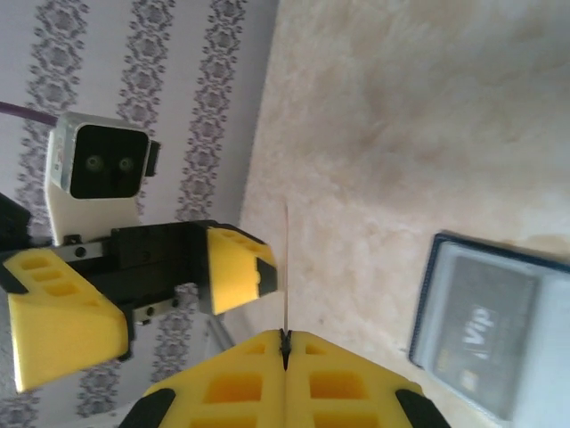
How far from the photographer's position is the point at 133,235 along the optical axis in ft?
0.685

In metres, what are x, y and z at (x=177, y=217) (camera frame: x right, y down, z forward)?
(-0.219, -0.002, 0.713)

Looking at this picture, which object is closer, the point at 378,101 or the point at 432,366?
the point at 432,366

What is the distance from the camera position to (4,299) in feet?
0.399

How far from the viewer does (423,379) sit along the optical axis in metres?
0.266

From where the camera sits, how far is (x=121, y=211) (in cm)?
21.9

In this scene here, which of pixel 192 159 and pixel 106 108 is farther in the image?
pixel 192 159

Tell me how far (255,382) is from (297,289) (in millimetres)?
382

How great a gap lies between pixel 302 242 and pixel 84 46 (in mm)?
512

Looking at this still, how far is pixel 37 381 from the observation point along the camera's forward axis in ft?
0.392

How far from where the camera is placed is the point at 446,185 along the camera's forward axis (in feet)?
0.882

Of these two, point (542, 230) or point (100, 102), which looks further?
point (100, 102)

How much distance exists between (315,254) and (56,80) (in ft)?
1.750

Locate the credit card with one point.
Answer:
(286, 267)

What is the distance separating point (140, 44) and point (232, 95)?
189mm

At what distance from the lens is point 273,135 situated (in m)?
0.578

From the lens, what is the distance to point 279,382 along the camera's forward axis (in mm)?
65

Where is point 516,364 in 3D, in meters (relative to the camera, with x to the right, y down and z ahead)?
(0.131, 0.083, 0.197)
